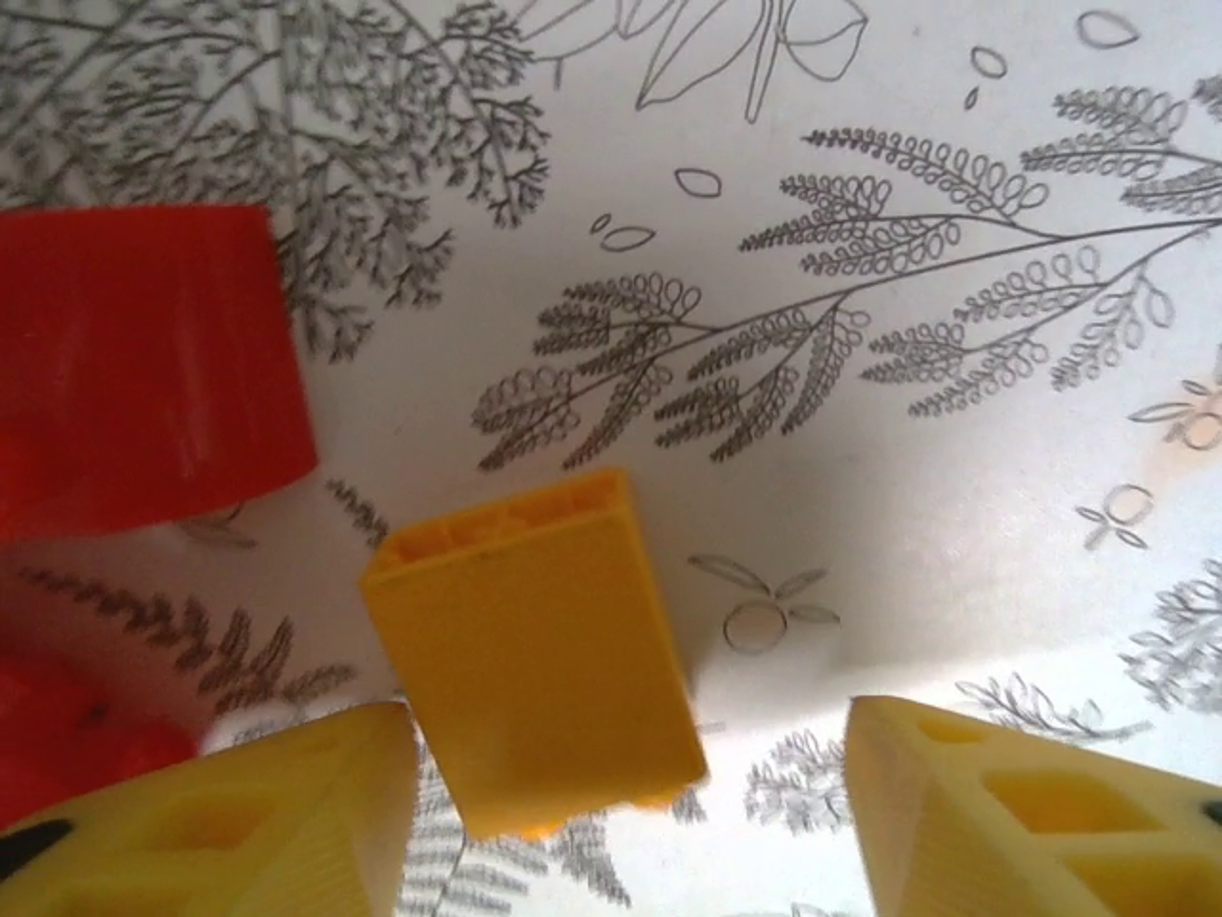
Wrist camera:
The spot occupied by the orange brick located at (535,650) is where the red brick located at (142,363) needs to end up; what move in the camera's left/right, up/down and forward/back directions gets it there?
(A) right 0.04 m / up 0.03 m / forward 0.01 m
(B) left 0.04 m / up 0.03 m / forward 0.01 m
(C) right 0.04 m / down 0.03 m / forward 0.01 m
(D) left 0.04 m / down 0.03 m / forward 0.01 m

C

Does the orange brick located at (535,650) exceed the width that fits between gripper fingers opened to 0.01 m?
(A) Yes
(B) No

A

